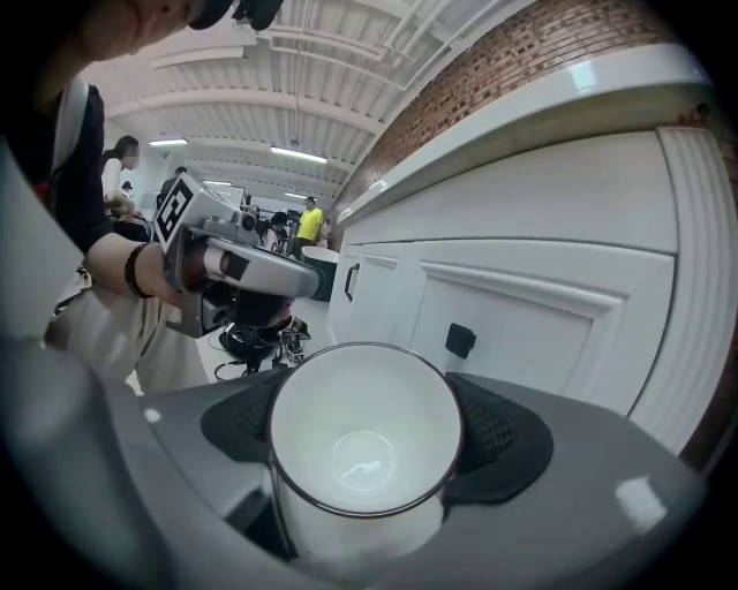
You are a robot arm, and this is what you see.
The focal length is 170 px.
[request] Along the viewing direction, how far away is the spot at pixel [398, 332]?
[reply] 11.8 inches
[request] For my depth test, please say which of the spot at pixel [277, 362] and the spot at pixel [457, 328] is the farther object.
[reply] The spot at pixel [277, 362]
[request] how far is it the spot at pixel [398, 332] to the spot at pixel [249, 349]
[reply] 31.8 inches
